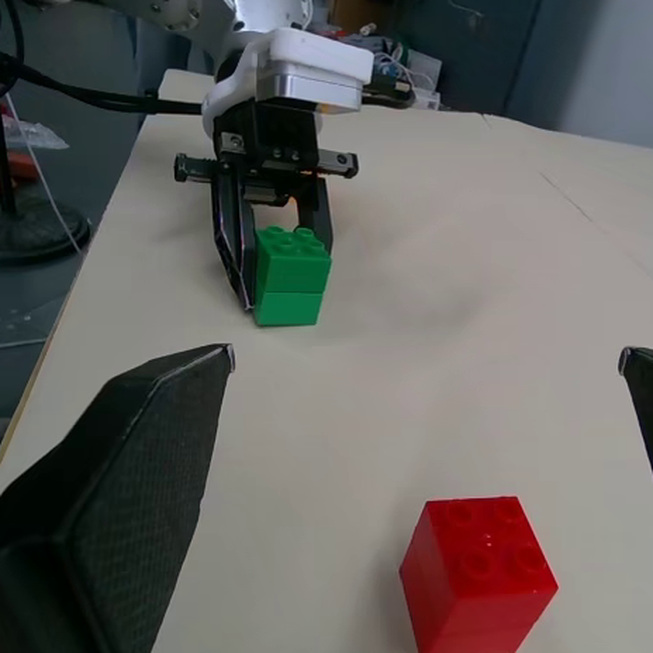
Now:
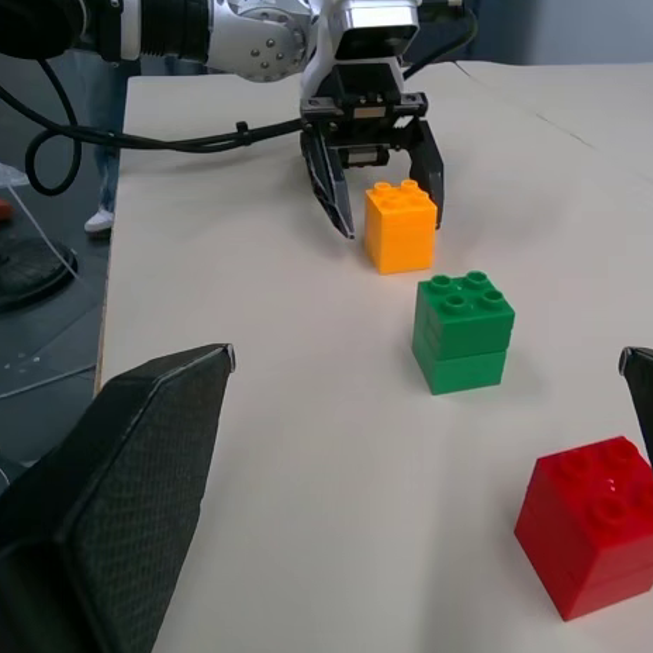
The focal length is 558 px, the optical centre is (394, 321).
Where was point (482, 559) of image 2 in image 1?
[361, 590]
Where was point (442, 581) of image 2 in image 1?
[317, 603]
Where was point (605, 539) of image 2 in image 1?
[464, 590]
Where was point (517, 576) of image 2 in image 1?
[390, 612]
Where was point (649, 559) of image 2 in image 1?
[512, 620]
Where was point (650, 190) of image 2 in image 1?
[633, 272]
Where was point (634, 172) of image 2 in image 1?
[622, 251]
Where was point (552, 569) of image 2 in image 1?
[421, 611]
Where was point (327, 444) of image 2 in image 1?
[248, 450]
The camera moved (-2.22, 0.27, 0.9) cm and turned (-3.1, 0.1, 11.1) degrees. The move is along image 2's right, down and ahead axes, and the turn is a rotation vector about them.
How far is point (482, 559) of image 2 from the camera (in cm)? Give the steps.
Same point in image 1: (361, 590)
Lens distortion: small
Corrected for the turn = (361, 590) rotated by (3.1, -0.1, -11.1) degrees = (409, 555)
Disparity in x = 409 − 482 = -73 px
Pixels from centre = 409 − 394 = 15 px
Depth = (focal length × move right − pixels from centre × move ahead) / disparity = (558 × (-2.22) − 15 × 0.9) / (-73) = (-1238.76 − 13.5) / (-73) = -1252.26 / (-73) = 17.2 cm
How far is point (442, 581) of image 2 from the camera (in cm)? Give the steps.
Same point in image 1: (317, 603)
Lens distortion: small
Corrected for the turn = (317, 603) rotated by (3.1, -0.1, -11.1) degrees = (369, 576)
Disparity in x = 369 − 442 = -73 px
Pixels from centre = 369 − 394 = -25 px
Depth = (focal length × move right − pixels from centre × move ahead) / disparity = (558 × (-2.22) − (-25) × 0.9) / (-73) = (-1238.76 − (-22.5)) / (-73) = -1216.26 / (-73) = 16.7 cm
